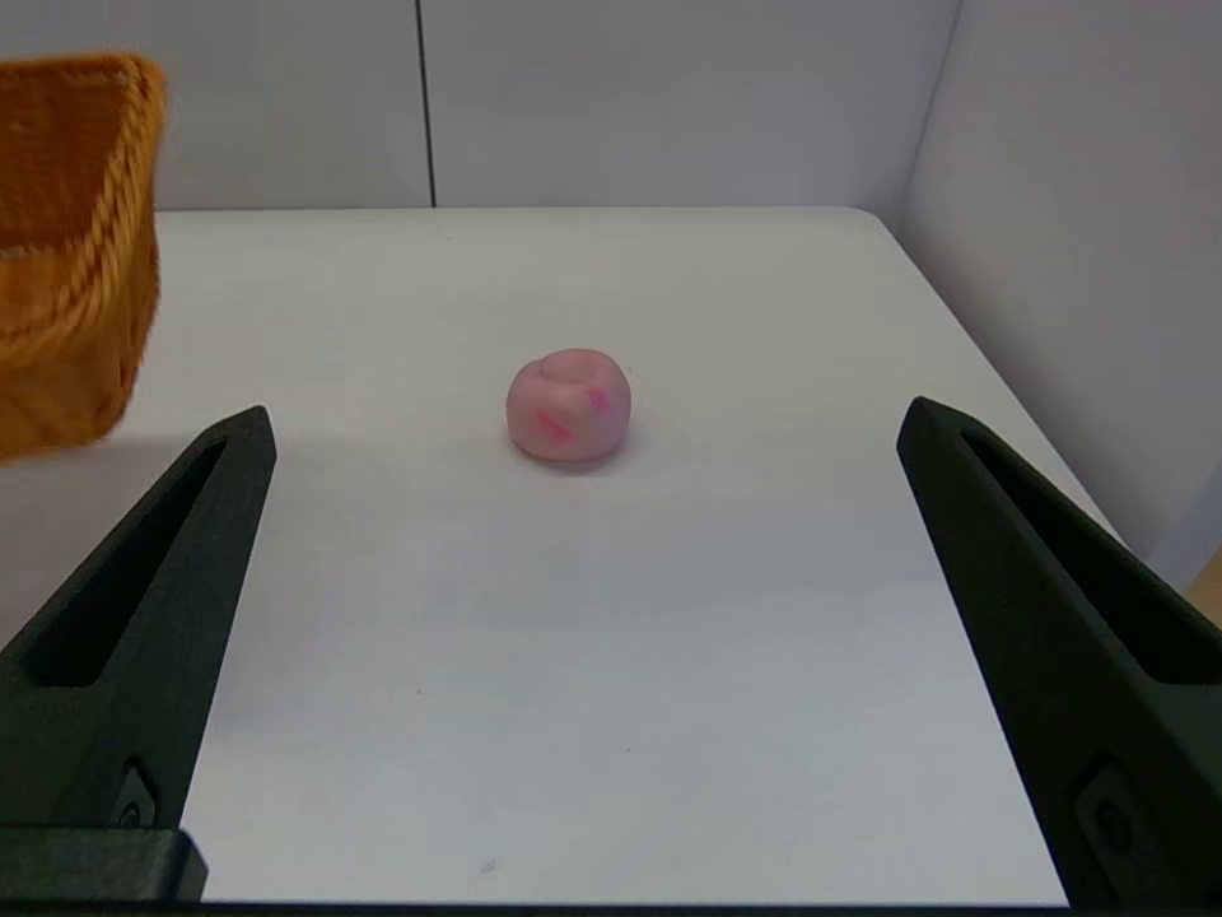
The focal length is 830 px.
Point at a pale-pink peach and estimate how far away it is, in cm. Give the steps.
Position in the image: (567, 392)
Endpoints: (507, 405), (629, 405)
Apparent size = 629 - 507 = 122 px
Physical size ≈ 6.0 cm
Distance = focal length × physical size / apparent size = 830 × 6.0 / 122 = 40.8 cm
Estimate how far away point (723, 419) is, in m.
0.447
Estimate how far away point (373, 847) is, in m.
0.272
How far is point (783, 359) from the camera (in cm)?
49.0
